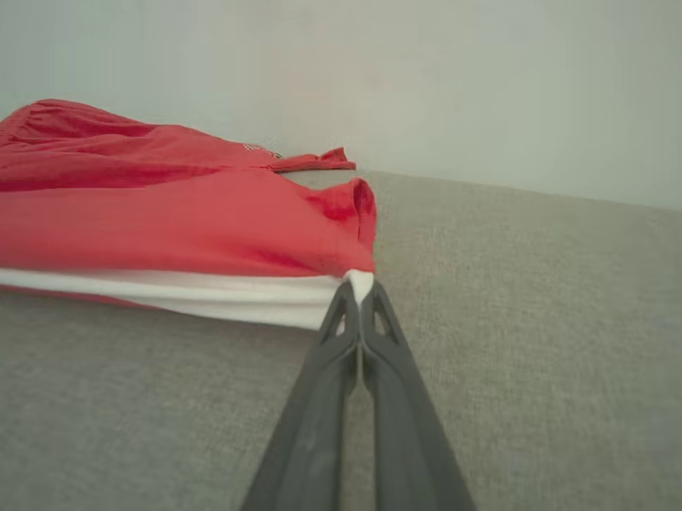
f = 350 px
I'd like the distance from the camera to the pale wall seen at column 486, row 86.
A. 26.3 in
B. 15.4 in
B.
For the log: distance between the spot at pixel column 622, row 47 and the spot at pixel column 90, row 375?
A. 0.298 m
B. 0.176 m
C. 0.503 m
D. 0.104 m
C.
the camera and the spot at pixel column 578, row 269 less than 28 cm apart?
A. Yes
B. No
A.
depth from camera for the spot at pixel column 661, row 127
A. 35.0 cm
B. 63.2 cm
A.
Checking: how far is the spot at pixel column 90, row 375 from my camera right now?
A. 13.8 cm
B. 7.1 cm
A.
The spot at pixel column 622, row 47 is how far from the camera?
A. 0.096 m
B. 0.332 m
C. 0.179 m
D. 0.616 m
B.
